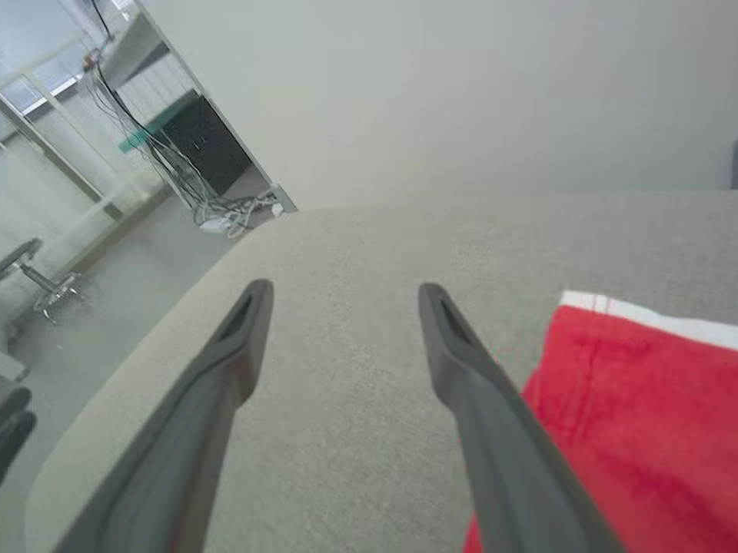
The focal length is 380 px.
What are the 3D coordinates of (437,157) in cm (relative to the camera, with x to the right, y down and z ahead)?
(11.9, -21.3, 67.4)

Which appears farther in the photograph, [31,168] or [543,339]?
[31,168]

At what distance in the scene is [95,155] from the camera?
98.83 inches

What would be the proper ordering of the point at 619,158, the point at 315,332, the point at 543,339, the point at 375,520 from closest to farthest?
the point at 375,520, the point at 543,339, the point at 315,332, the point at 619,158

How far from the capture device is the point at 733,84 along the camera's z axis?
39.4 centimetres

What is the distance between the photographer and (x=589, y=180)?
1.828 feet

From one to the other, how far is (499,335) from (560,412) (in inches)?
2.51

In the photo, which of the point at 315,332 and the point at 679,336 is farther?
the point at 315,332

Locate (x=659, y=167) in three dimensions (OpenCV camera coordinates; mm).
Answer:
(373, -140, 494)

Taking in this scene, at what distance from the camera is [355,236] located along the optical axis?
1.474 feet

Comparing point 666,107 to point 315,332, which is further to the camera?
point 666,107

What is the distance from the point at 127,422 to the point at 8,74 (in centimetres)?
314.5

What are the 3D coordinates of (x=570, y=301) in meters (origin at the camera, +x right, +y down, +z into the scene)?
(0.130, 0.016, 0.250)

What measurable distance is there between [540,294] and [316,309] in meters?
0.196

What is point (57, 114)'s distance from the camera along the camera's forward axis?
7.739 ft

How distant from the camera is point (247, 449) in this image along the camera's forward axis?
0.887 ft

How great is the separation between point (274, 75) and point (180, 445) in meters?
0.814

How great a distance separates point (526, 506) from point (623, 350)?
19.1 centimetres

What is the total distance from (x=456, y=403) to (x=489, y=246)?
0.901 ft

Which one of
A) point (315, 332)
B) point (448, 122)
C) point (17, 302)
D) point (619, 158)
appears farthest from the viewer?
point (17, 302)

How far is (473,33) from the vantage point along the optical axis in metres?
0.496

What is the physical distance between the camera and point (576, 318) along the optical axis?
0.238 metres

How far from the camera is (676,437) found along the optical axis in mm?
173
